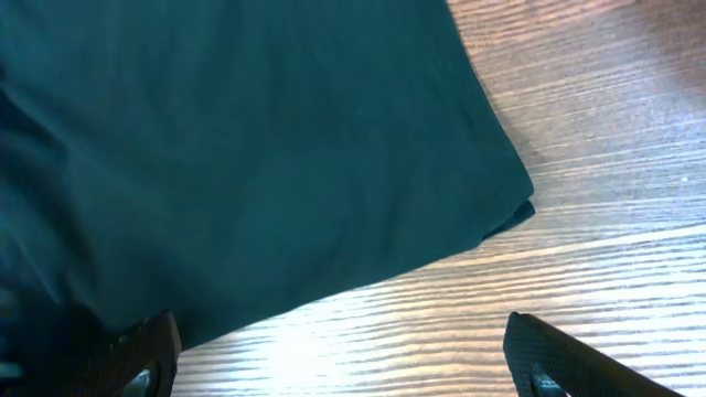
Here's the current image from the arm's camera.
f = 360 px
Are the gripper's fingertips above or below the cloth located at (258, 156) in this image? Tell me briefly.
In the image, the gripper's fingertips are below the cloth located at (258, 156).
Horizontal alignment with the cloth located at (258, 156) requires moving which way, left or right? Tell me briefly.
Left for the cloth.
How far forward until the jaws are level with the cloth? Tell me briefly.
About 7 inches.
